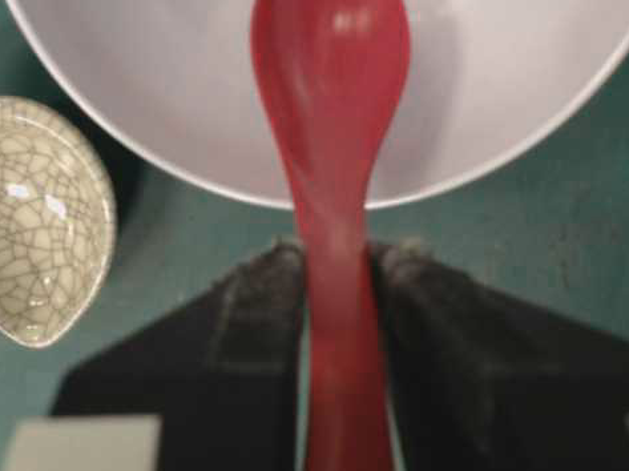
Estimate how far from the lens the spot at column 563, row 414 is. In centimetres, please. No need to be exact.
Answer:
8 cm
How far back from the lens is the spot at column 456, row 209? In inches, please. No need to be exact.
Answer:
11 in
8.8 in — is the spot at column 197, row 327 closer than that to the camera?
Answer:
yes
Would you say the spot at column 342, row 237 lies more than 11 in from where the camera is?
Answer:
no
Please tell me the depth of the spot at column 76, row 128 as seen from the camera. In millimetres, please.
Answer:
277 mm
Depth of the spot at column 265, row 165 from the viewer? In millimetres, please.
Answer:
221 mm
